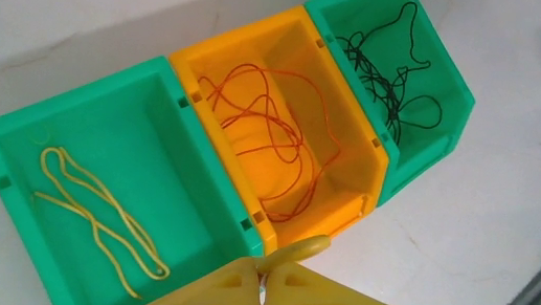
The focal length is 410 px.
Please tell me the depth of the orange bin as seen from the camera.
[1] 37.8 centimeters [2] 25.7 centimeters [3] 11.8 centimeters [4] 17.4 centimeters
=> 1
